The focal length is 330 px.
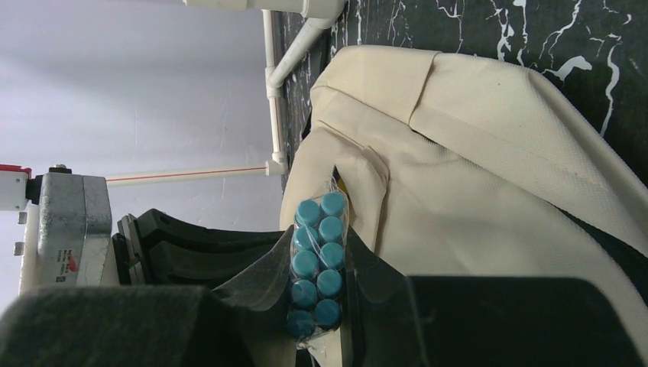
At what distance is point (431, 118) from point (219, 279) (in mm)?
159

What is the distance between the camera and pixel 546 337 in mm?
31

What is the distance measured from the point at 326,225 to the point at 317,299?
0.074ft

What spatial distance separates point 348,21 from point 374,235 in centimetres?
27.9

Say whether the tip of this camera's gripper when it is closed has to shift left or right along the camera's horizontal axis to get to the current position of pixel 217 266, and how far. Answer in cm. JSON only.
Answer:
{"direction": "left", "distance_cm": 5.8}

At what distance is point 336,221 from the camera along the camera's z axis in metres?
0.10

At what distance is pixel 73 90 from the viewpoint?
69.4 cm

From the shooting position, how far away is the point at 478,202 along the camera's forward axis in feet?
0.53

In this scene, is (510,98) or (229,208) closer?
(510,98)

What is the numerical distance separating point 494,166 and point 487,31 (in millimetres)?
99

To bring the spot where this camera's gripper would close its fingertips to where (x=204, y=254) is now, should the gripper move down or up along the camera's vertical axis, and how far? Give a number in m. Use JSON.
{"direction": "down", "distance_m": 0.024}

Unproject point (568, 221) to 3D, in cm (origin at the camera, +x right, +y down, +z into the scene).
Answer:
(9.2, 1.3, 12.4)

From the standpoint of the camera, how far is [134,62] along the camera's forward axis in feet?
2.36

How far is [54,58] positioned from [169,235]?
0.73 metres

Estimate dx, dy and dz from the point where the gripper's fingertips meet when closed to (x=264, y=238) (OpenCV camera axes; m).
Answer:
(-0.036, 0.020, 0.093)

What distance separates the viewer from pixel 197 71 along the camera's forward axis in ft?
2.49

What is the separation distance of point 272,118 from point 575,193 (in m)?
0.66

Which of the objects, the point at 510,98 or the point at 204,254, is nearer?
the point at 510,98

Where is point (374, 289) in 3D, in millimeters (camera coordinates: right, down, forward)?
(11, 23, 74)

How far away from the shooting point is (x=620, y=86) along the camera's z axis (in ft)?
0.45

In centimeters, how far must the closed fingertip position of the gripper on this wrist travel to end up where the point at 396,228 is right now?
7.5

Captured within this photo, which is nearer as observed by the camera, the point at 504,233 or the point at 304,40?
the point at 504,233

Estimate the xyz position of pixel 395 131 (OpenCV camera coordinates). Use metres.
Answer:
(0.046, -0.036, 0.215)

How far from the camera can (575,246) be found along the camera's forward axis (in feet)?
0.39

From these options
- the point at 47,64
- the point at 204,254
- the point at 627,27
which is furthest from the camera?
the point at 47,64

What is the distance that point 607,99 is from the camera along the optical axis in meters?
0.14

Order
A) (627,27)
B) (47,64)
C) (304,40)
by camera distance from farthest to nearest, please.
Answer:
1. (47,64)
2. (304,40)
3. (627,27)
